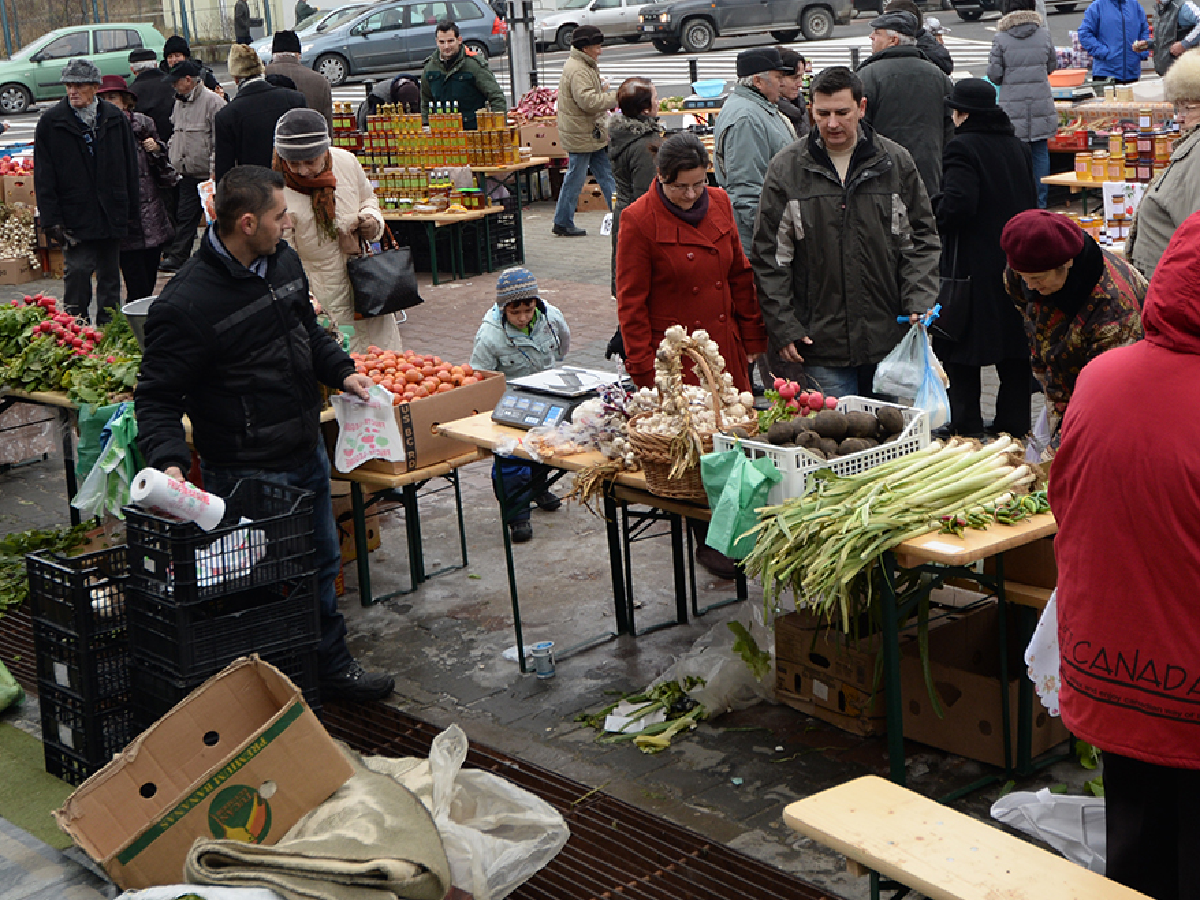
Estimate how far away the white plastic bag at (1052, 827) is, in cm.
430.1
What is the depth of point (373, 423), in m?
6.270
